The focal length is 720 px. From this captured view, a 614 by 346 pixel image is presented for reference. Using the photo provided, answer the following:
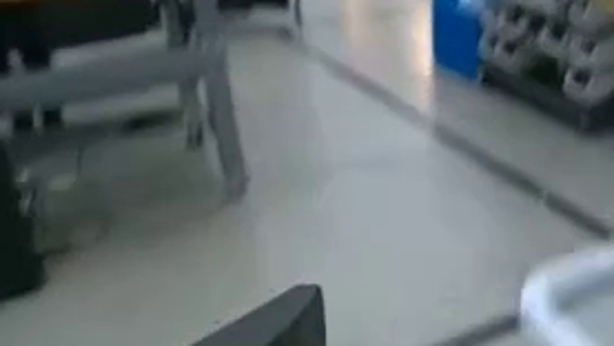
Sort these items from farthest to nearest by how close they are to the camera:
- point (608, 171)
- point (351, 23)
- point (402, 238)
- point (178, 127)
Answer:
point (351, 23)
point (178, 127)
point (608, 171)
point (402, 238)

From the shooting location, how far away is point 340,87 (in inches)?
148.04

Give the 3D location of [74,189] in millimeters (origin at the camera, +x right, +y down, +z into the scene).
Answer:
(-833, 65, 2914)

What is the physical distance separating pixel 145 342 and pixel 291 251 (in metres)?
0.54

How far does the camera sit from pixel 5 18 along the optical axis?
2487mm

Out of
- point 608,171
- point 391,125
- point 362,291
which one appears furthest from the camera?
point 391,125

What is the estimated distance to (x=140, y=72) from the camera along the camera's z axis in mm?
2512

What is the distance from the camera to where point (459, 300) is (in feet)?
6.60

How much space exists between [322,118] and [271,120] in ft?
0.76

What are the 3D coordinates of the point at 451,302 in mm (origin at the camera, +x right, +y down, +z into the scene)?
(409, 370, 2005)

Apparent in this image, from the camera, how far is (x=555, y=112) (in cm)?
318.5

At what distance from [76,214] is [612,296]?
2.54 meters

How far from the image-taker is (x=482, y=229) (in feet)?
7.69

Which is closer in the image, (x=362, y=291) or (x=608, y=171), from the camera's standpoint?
(x=362, y=291)

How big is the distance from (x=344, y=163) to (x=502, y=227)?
80.6 centimetres

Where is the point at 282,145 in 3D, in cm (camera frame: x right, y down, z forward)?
(-8.8, -11.7, 316.8)

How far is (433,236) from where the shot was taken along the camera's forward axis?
2.34 metres

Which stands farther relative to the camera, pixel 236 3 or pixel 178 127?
pixel 236 3

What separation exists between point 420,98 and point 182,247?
60.95 inches

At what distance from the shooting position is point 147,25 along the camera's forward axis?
263.2 cm

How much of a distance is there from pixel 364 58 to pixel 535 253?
7.229 feet

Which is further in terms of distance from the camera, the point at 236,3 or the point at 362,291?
the point at 236,3

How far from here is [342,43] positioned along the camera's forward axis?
175.21 inches
